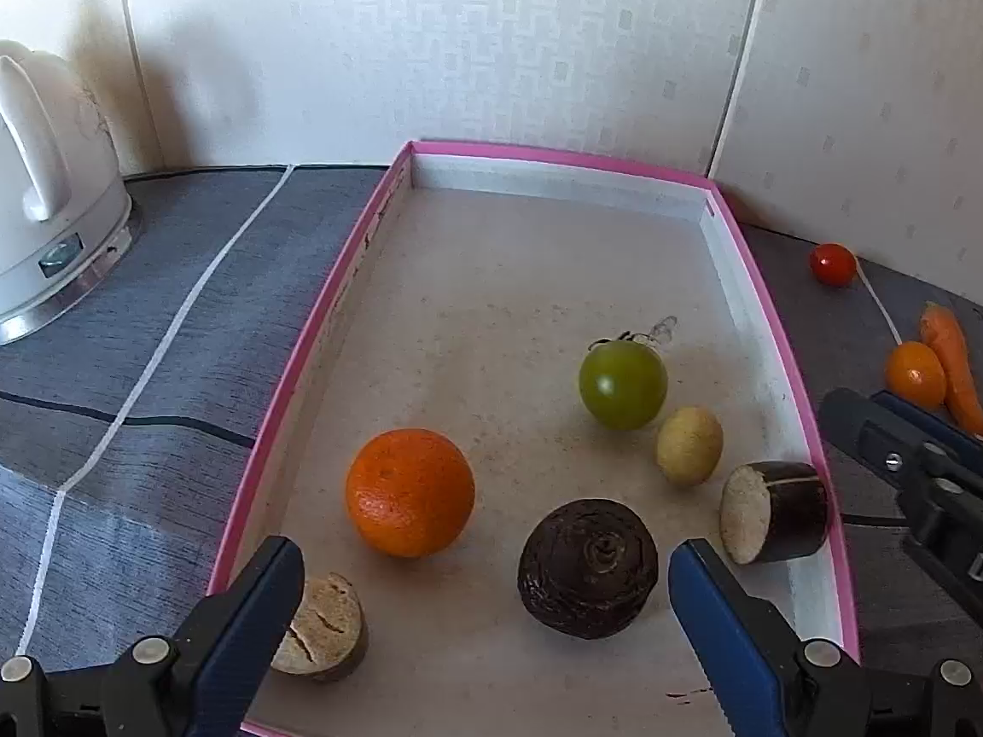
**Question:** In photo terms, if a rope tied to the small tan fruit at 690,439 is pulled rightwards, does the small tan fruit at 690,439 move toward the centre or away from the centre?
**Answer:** away from the centre

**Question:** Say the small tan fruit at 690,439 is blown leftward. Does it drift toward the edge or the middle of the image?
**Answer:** the middle

